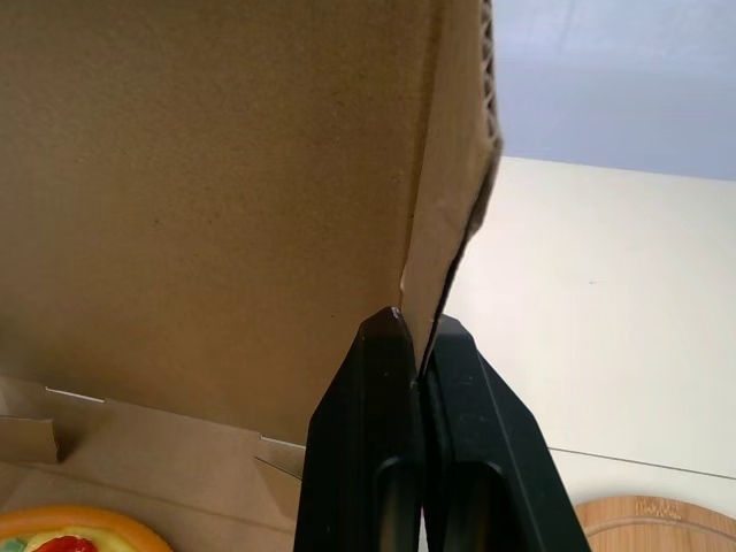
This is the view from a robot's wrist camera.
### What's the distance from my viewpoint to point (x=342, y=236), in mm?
111 mm

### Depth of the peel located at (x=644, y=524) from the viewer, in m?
0.218 m

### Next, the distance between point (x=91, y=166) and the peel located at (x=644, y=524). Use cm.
27.4 cm

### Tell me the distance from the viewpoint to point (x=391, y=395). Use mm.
64 mm

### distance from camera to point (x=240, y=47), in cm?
8.4 cm

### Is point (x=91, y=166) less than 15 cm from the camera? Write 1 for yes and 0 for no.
1

